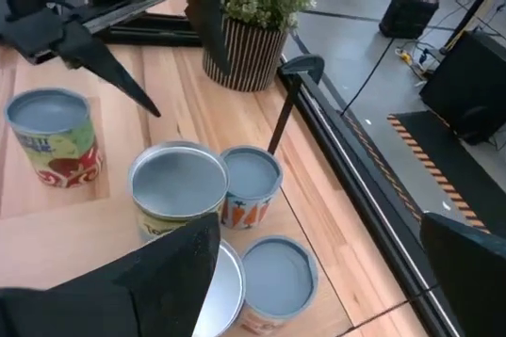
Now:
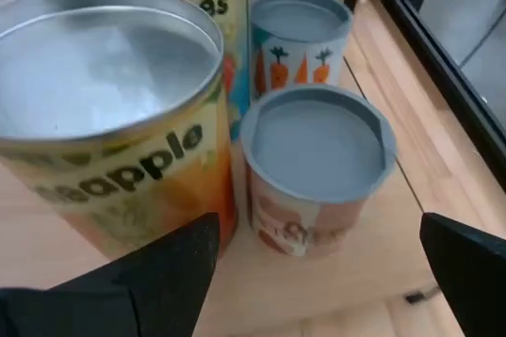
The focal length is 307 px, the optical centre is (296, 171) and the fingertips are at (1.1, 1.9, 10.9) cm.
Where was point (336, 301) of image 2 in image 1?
out of view
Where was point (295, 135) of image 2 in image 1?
[260, 270]
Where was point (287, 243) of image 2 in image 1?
[261, 330]
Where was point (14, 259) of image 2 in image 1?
out of view
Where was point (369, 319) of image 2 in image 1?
out of view
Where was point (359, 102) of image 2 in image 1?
[294, 243]
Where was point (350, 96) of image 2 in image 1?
[286, 239]
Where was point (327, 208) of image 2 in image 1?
[285, 318]
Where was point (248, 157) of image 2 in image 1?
[241, 297]
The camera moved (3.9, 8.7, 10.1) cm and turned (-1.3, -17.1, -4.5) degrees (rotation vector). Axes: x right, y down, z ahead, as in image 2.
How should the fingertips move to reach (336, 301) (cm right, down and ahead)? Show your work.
In image 1: out of view, so can't triangulate
Depth ≈ 14.5 cm
Right of the camera = (x - centre x) · depth / focal length = (336 - 296) · 14.5 / 307 = 1.9 cm
Down from the camera = (y - centre y) · depth / focal length = (301 - 171) · 14.5 / 307 = 6.1 cm
Offset = (right, down, depth) - fingertips = (1.9, 6.1, 14.5) - (1.1, 1.9, 10.9) = (0.8, 4.2, 3.6) cm
Would closing now pinch that exact spot? no
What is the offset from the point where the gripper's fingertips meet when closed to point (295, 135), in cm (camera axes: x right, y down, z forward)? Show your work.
In image 1: (260, 270)
Lens distortion: small
With the camera's turn undone = (260, 270) rotated by (1.3, 17.1, 4.5) degrees = (345, 263)
Shift in y = 263 - 135 = 128 px
Pixels from centre = 263 - 171 = 92 px
Depth = (focal length · move down - pixels from centre · move ahead) / shift = (307 · 8.7 - 92 · 10.1) / 128 = (2670.9 - 929.2) / 128 = 1741.7 / 128 = 13.6 cm
Right of the camera = (x - centre x) · depth / focal length = (295 - 296) · 13.6 / 307 = 0.0 cm
Down from the camera = (y - centre y) · depth / focal length = (135 - 171) · 13.6 / 307 = -1.6 cm
Offset = (right, down, depth) - fingertips = (0.0, -1.6, 13.6) - (1.1, 1.9, 10.9) = (-1.1, -3.5, 2.7) cm
Would closing now pinch that exact spot? no
